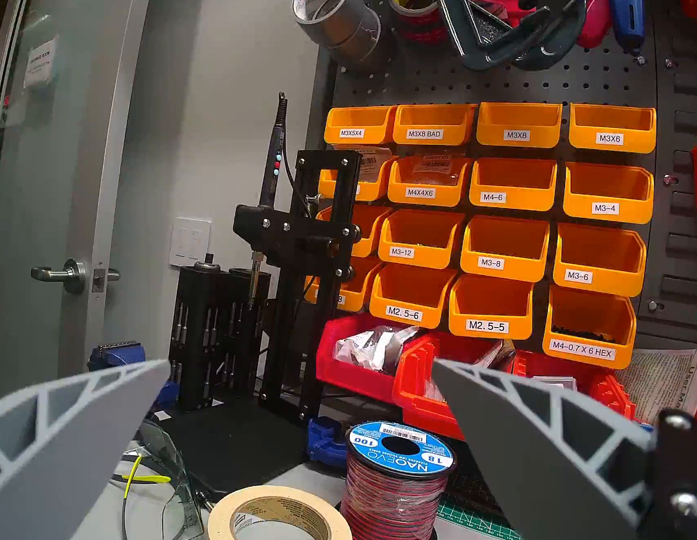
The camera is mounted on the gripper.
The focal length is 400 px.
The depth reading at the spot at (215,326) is 50 centimetres.
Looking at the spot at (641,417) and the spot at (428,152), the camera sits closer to the spot at (641,417).
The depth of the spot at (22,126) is 114 centimetres.
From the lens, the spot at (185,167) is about 91 centimetres away.
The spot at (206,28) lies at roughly 89 centimetres from the camera.
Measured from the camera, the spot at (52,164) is 102 centimetres away.
